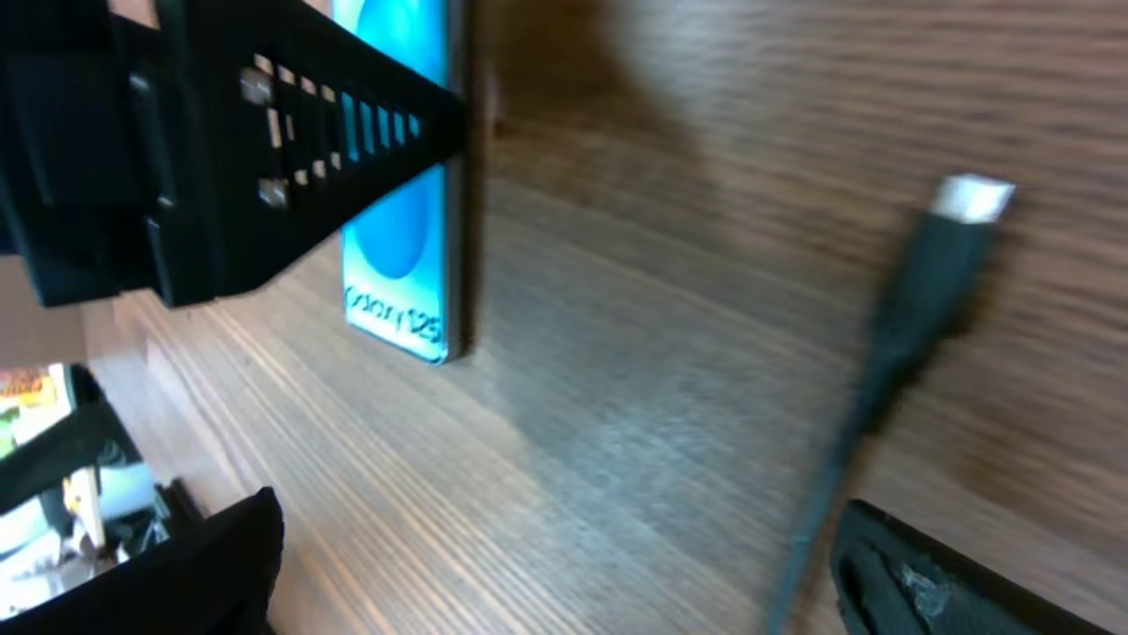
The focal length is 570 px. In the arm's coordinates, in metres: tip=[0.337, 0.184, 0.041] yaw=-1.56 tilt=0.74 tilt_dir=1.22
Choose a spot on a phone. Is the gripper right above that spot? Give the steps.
Phone: at (400, 240)
Where the gripper would land: (708, 431)
Offset right in the image ≈ -0.112 m
Offset up in the image ≈ 0.040 m
Image right, in the arm's axes = (cos(yaw), sin(yaw)) = (cos(-1.56), sin(-1.56)) = (0.011, -1.000)
Image up, in the arm's axes = (-sin(yaw), cos(yaw)) = (1.000, 0.011)
Move = offset right × image right + offset up × image up = -0.112 × (0.011, -1.000) + 0.040 × (1.000, 0.011) = (0.039, 0.112) m
Target = tip + move = (0.337, 0.184) + (0.039, 0.112) = (0.376, 0.296) m
Length of the move = √(0.039² + 0.112²) = 0.119 m
Lined up (within 0.02 m)? 0.119 ≥ 0.02, so no
